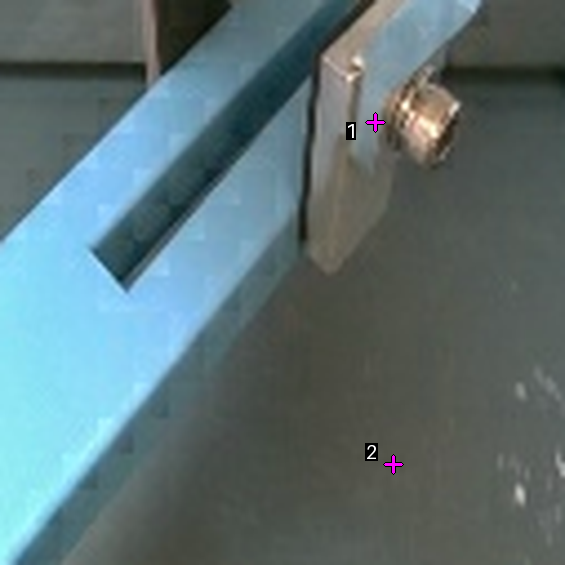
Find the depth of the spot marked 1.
roughly 118 millimetres

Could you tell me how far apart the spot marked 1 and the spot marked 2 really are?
roughly 121 millimetres

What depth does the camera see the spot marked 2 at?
roughly 219 millimetres

